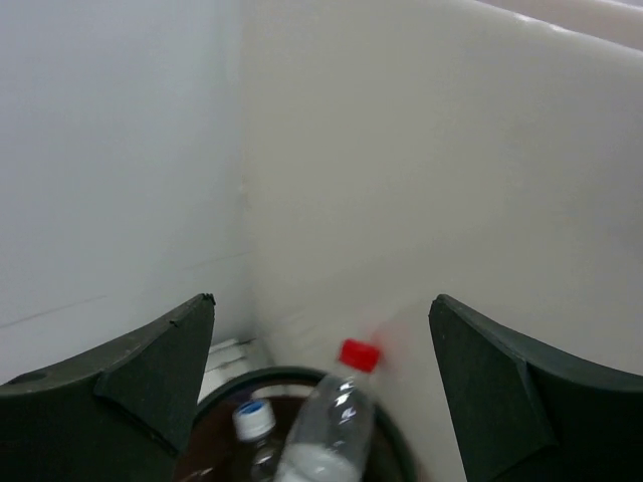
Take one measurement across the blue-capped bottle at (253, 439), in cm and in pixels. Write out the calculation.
Physical size ≈ 3.5 cm
Endpoints: (239, 439), (280, 441)
Size in the image = √((280 - 239)² + (441 - 439)²) = 41 px
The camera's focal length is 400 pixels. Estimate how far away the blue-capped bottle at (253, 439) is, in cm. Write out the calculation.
Depth = focal length · physical size / size in the image = 400 · 3.5 / 41 = 34.1 cm
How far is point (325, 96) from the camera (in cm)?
31.0
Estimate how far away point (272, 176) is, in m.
0.44
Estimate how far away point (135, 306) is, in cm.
53.9
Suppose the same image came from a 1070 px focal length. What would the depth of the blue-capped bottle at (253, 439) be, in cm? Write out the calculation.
Depth = focal length · physical size / size in the image = 1070 · 3.5 / 41 = 91.3 cm
